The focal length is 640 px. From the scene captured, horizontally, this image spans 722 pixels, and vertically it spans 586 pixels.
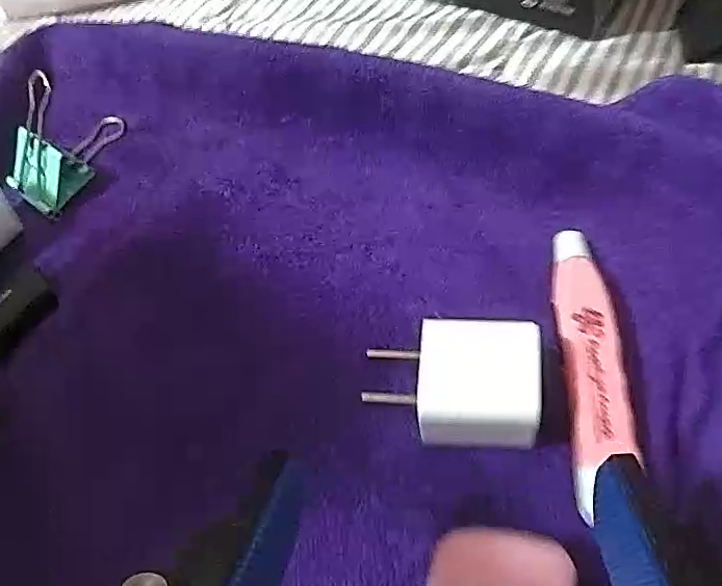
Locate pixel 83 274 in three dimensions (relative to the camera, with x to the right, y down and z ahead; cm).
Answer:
(-10.1, -0.7, 21.7)

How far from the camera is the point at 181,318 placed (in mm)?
200

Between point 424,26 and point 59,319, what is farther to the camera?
point 424,26

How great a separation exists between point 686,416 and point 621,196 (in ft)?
0.23

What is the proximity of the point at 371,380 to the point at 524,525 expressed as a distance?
0.06 metres

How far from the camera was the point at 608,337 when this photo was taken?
0.16 m

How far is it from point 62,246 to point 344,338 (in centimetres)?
12.1

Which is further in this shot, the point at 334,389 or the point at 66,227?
the point at 66,227

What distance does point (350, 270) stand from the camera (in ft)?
0.66

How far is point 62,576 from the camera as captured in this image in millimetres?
158

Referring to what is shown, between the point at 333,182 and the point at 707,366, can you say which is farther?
the point at 333,182

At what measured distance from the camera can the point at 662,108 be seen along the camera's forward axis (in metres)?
0.18

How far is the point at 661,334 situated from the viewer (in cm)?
16.9

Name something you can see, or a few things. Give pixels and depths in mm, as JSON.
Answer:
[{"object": "white cube plug adapter", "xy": [481, 383], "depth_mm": 146}]

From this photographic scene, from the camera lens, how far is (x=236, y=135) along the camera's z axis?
0.789 ft

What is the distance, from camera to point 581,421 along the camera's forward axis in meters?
0.15

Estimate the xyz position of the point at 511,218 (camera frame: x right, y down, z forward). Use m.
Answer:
(0.048, -0.024, 0.200)

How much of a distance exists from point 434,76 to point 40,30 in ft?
0.67
